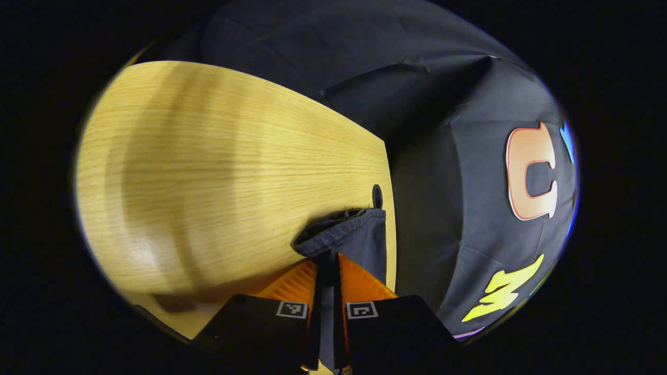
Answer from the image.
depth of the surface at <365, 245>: 0.206 metres
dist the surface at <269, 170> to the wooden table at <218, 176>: 0.040 metres
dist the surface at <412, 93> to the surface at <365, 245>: 0.432 metres
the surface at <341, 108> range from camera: 0.469 metres
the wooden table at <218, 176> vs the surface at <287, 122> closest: The wooden table at <218, 176>
